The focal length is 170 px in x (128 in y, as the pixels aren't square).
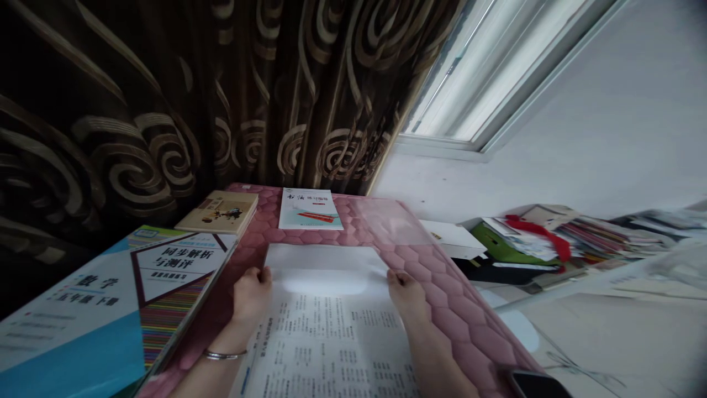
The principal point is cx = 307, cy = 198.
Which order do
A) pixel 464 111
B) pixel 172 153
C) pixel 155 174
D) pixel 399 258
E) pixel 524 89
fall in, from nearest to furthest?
pixel 155 174
pixel 172 153
pixel 399 258
pixel 524 89
pixel 464 111

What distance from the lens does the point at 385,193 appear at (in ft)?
3.366

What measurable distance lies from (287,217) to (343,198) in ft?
0.941

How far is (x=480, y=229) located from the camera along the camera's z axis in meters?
1.182

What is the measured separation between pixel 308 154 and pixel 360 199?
34.7 cm

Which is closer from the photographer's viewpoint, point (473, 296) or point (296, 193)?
point (473, 296)

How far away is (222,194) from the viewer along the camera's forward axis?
0.567 m

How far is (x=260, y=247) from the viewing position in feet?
1.550

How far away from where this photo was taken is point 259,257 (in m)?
0.435

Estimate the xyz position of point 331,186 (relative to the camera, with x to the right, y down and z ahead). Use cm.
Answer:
(10.6, -7.2, 76.8)

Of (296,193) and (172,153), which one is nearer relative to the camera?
(172,153)

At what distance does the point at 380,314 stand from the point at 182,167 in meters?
0.623

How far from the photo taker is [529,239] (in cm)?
101.5

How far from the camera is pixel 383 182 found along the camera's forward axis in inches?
38.46

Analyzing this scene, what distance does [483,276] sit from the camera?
1.214 m

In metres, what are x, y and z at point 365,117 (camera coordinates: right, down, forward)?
(0.185, -0.340, 0.552)

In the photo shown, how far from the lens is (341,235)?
0.546 meters

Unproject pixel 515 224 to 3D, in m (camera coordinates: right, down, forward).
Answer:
(1.319, 0.214, 1.097)

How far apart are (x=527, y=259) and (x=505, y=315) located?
48.5cm

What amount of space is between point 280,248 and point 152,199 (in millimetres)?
329

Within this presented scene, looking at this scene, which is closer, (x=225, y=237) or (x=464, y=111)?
(x=225, y=237)

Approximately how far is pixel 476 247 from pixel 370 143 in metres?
0.977

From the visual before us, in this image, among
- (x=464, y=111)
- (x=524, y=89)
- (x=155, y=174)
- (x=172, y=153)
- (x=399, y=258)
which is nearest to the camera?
(x=155, y=174)
